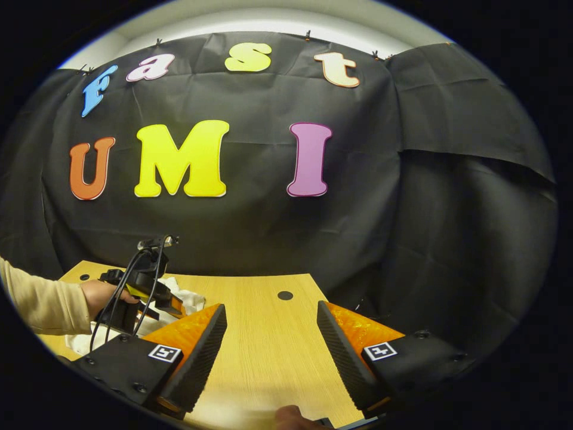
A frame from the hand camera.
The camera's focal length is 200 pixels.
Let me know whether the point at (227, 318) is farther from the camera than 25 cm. Yes
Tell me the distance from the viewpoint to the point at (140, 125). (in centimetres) Approximately 54.0 cm
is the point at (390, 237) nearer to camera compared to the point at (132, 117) No
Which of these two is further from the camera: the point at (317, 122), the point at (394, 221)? The point at (394, 221)
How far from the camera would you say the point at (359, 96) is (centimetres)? Approximately 74.0 cm
